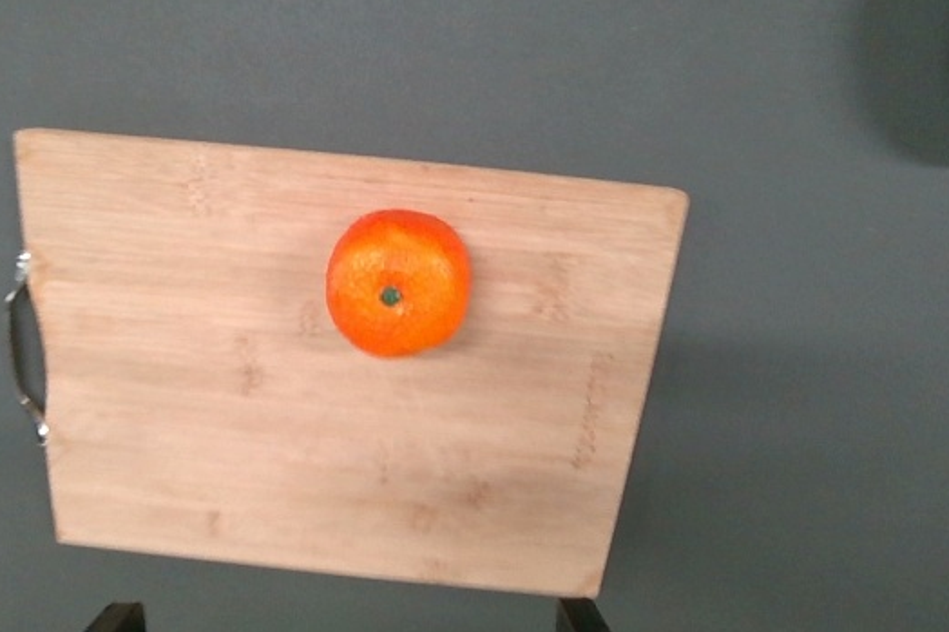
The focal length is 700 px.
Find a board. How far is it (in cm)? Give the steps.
Pixel: (225, 431)
Endpoints: (41, 334), (645, 394)
Size in the image = sqrt((645 - 41)**2 + (394 - 334)**2) = 607 px
Physical size ~ 32.9 cm
Distance = focal length * physical size / size in the image = 700 * 32.9 / 607 = 37.9 cm
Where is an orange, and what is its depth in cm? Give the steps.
Pixel: (399, 265)
Endpoints: (398, 210), (398, 355)
Size in the image = 355 - 210 = 145 px
Physical size ~ 6.5 cm
Distance = focal length * physical size / size in the image = 700 * 6.5 / 145 = 31.4 cm
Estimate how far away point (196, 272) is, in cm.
36.4
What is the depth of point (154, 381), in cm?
38.8
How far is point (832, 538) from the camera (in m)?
0.411
